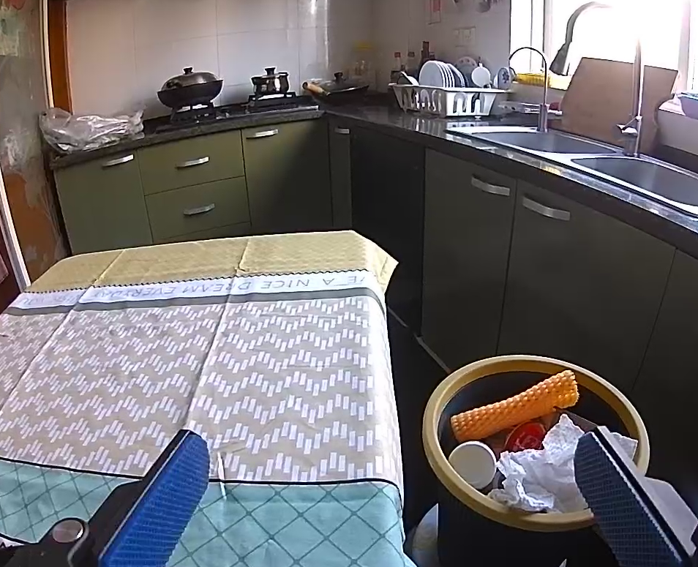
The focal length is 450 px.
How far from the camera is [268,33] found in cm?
219.0

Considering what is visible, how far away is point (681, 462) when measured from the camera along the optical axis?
0.57 meters

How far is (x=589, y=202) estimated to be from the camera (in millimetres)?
710

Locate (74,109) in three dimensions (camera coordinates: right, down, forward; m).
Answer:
(-1.490, -0.953, 1.976)

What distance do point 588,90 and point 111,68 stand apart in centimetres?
222.6

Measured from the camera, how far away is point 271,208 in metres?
2.10

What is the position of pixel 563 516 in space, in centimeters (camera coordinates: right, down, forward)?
(16.9, 18.6, 29.6)

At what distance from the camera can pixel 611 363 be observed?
72.6 cm

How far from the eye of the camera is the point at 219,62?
2169mm

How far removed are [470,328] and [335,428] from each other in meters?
0.92

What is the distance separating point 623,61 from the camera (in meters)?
1.00

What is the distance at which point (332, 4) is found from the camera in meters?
2.23

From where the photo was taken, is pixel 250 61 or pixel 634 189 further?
pixel 250 61

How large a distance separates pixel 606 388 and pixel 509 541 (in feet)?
0.67

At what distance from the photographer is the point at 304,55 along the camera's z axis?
7.598 feet

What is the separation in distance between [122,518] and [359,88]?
2.29m

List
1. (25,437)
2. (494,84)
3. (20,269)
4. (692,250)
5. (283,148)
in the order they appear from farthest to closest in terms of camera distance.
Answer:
(283,148)
(494,84)
(20,269)
(692,250)
(25,437)

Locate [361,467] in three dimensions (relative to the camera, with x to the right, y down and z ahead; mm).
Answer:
(7, 136, 315)

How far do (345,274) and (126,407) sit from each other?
0.33 metres

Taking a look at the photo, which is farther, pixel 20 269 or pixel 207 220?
pixel 207 220

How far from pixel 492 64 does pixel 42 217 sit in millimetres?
1944

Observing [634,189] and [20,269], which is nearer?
[634,189]

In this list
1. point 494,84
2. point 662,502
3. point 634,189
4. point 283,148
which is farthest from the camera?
point 283,148
